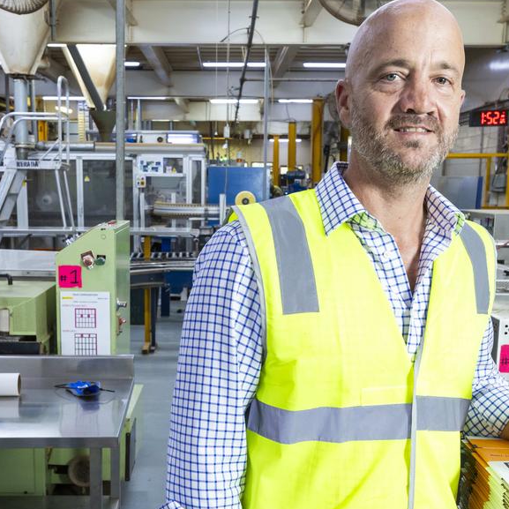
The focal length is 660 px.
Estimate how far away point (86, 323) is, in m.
2.582
